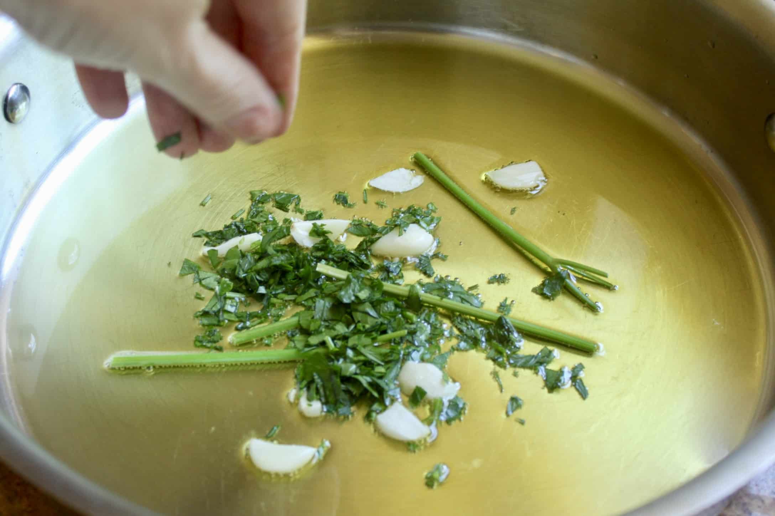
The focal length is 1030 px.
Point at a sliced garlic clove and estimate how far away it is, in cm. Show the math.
Location: (279, 456)
Endpoints: (248, 453), (312, 459)
Size in pixels = √((312 − 248)² + (459 − 453)²) = 64 px
Real size ≈ 2.0 cm
Depth = focal length × real size / size in pixels = 1030 × 2.0 / 64 = 32.2 cm
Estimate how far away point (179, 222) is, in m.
0.40
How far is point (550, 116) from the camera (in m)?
0.45
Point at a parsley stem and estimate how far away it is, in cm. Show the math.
Location: (477, 312)
Endpoints: (317, 266), (596, 347)
Size in pixels = √((596 − 317)² + (347 − 266)²) = 291 px
Real size ≈ 10.1 cm
Depth = focal length × real size / size in pixels = 1030 × 10.1 / 291 = 35.7 cm
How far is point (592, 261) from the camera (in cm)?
38.3
